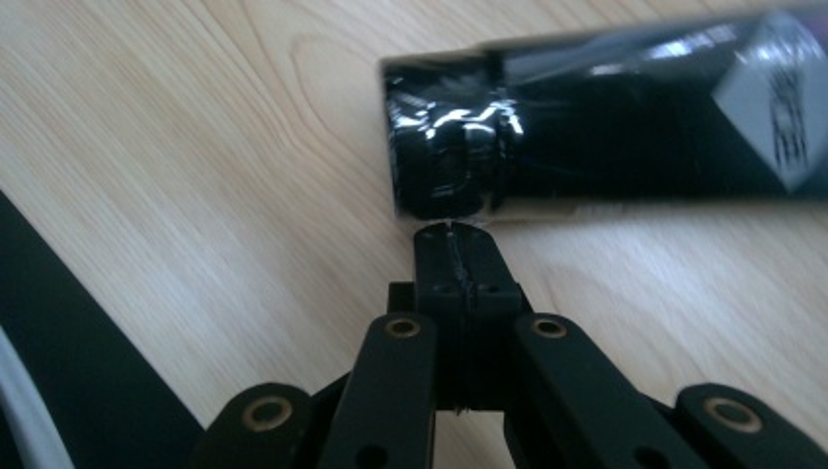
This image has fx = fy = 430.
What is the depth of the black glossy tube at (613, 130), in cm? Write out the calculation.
True size ~ 3.8 cm
Edges: (603, 34), (621, 199)
Size in the image = sqrt((621 - 603)**2 + (199 - 34)**2) = 166 px
Distance from the camera = focal length * true size / size in the image = 430 * 3.8 / 166 = 9.8 cm
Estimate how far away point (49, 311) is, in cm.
13.1
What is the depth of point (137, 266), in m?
0.13
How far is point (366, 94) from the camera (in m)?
0.12
